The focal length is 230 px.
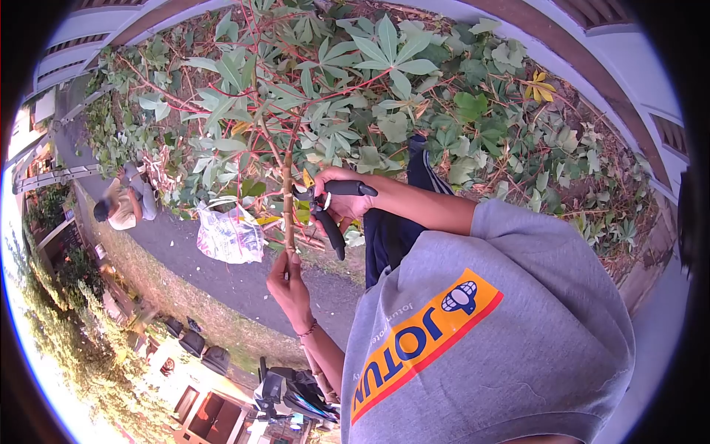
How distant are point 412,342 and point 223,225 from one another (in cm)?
163.3

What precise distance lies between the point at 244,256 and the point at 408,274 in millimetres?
1502

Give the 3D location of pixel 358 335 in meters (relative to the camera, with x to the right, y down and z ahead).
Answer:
(0.014, 0.175, 0.325)

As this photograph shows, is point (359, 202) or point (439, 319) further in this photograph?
point (359, 202)

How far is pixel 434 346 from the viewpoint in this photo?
0.614 ft

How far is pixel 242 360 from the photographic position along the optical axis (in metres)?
3.318

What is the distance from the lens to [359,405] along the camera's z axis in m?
0.202

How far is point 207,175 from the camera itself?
0.555 metres

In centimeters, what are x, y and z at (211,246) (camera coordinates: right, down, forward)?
(-105.7, 17.7, 150.7)

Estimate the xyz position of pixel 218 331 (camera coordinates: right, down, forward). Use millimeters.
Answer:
(-2075, 1704, 2872)

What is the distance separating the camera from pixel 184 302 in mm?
2746

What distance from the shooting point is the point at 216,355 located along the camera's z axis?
2.814 meters

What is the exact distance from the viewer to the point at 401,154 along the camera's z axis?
118.6 cm

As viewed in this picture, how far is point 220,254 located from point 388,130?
1426 millimetres

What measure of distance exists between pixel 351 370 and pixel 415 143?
3.794ft

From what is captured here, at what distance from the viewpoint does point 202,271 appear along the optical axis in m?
2.037

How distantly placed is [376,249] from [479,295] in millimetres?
326

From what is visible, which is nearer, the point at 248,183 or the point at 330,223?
the point at 330,223

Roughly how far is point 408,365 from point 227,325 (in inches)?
128.25

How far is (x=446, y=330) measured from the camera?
0.192m

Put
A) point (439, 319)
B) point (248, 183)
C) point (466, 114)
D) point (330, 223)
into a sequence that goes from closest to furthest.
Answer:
point (439, 319) < point (330, 223) < point (248, 183) < point (466, 114)

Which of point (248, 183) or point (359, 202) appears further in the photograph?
point (248, 183)

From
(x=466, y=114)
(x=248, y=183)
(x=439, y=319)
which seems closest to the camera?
(x=439, y=319)
